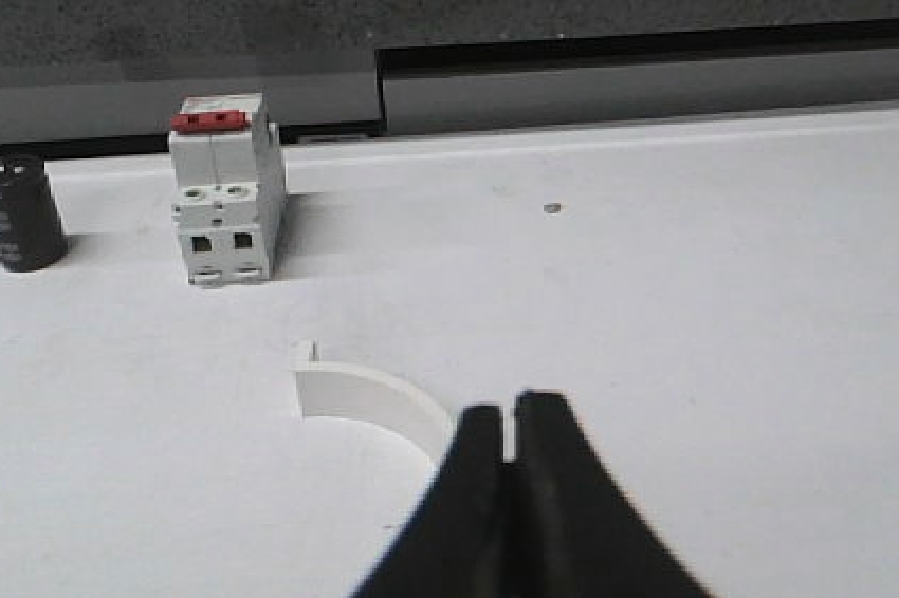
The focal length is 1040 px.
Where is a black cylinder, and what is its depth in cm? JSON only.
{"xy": [9, 187], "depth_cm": 46.0}
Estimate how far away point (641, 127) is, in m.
0.581
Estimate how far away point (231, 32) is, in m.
0.535
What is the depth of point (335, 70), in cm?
56.1
